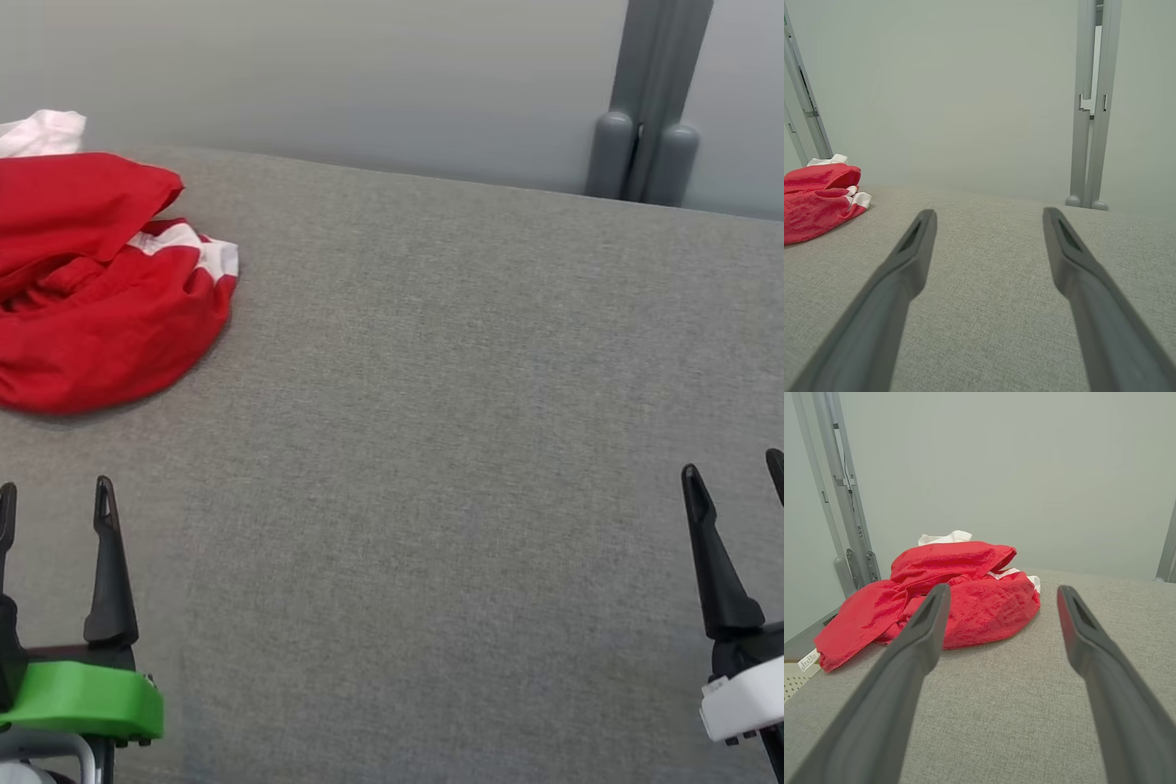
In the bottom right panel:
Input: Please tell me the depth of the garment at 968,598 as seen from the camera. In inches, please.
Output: 11.9 inches
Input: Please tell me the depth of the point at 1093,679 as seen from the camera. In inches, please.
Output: 2.9 inches
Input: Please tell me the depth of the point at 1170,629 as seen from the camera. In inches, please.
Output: 12.5 inches
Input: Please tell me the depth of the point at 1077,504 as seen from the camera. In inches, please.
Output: 27.6 inches
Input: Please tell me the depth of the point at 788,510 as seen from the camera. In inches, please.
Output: 29.4 inches
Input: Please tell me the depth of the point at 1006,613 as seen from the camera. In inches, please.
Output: 12.2 inches
